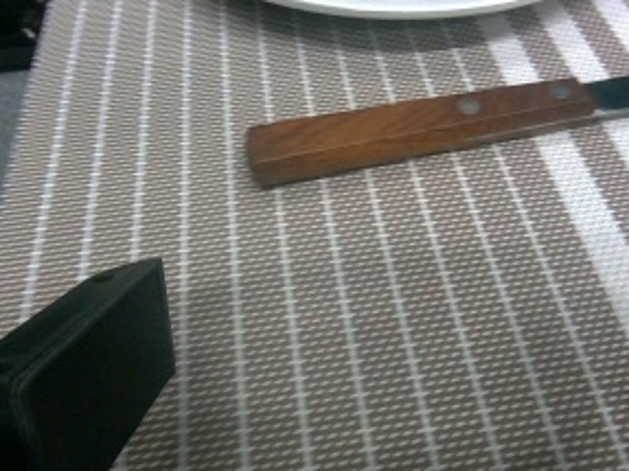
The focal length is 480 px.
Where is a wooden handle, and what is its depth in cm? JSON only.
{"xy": [305, 147], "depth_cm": 13.1}
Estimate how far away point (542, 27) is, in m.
0.17
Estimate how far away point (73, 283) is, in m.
0.12
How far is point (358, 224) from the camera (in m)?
0.13
